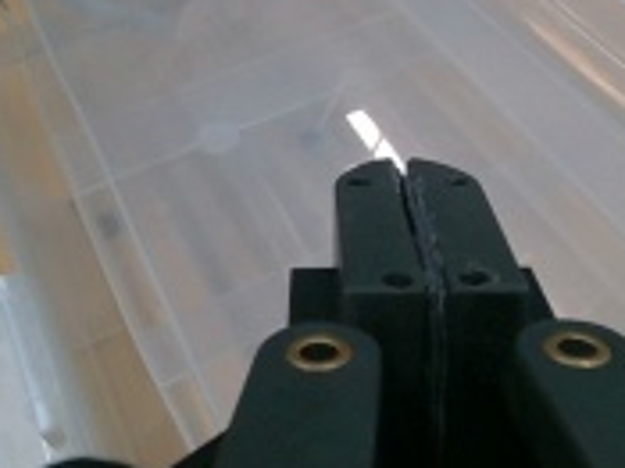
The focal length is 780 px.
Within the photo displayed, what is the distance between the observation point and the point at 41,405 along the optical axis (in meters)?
0.23

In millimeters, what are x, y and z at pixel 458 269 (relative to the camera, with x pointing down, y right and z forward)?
(4, 15, 82)

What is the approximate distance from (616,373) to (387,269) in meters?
0.03

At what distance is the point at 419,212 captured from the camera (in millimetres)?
99

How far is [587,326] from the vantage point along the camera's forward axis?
7.4 cm

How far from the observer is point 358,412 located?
0.06 m

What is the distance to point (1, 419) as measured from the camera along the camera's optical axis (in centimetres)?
26.2

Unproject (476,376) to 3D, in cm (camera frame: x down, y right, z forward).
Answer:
(1.4, 1.7, 8.0)

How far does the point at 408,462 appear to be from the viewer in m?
0.08

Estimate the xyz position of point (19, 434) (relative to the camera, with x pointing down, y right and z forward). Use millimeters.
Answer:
(63, -92, 254)

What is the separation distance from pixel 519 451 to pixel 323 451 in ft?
0.09

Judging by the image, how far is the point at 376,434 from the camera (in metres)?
0.06

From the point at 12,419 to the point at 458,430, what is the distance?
0.21 meters

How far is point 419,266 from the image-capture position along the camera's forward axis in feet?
0.28

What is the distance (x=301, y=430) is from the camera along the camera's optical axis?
0.203 ft
